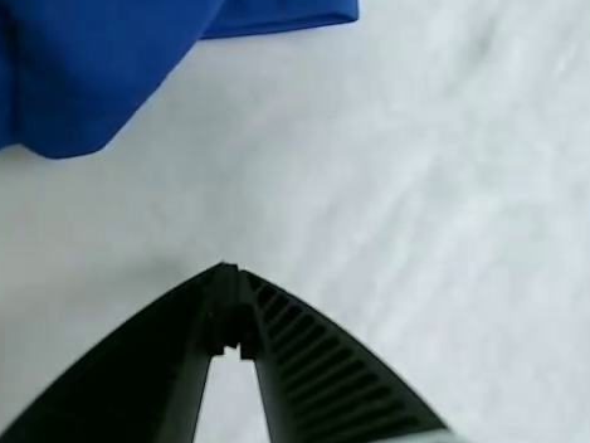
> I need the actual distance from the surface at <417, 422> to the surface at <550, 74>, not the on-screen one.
9.0 cm
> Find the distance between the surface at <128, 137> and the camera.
13.3 cm
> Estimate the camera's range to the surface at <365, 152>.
13.5 cm
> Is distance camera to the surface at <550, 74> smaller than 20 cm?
yes
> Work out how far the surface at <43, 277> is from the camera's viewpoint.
13.5 cm
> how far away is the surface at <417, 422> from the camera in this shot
8.7 cm
